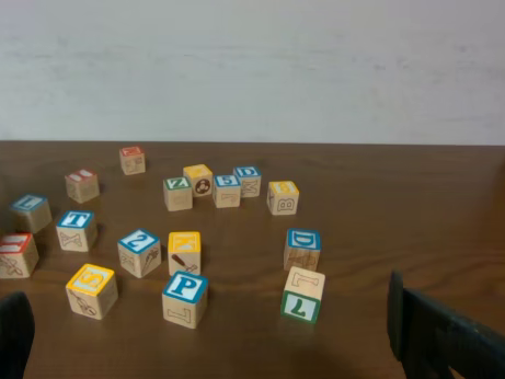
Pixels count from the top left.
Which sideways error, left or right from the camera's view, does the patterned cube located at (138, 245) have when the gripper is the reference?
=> Left.
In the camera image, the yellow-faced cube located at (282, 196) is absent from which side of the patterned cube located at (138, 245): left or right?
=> Left.
